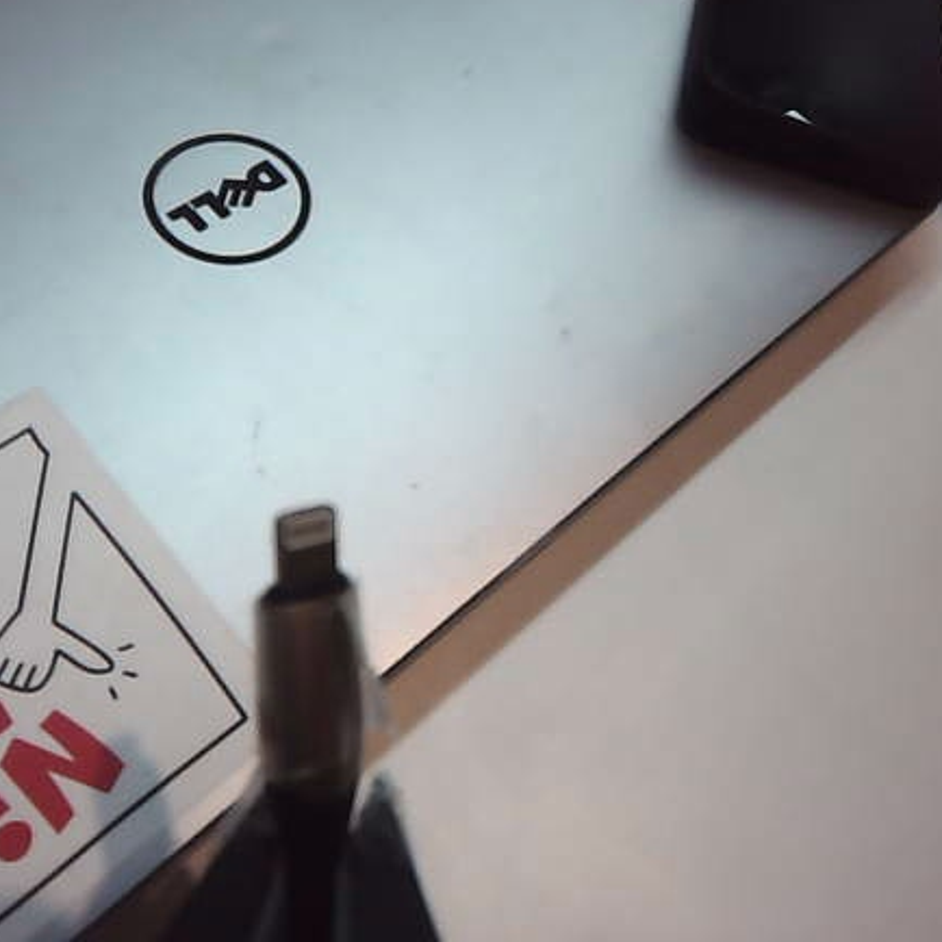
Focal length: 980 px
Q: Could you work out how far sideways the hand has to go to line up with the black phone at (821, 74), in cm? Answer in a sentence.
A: The TCP must translate sideways to align with the black phone at (821, 74), by 12.1 centimetres to the right.
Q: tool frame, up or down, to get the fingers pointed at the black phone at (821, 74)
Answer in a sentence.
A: In the gripper frame, the vertical direction toward the black phone at (821, 74) is up.
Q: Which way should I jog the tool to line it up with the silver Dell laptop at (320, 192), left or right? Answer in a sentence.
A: Relative to the gripper, the silver Dell laptop at (320, 192) is on the left.
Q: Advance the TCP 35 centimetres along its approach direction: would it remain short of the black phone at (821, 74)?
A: no
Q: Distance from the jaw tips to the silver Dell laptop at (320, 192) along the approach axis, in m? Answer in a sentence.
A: In the gripper's forward direction, the gap from the tips to the silver Dell laptop at (320, 192) measures 0.180 metres.
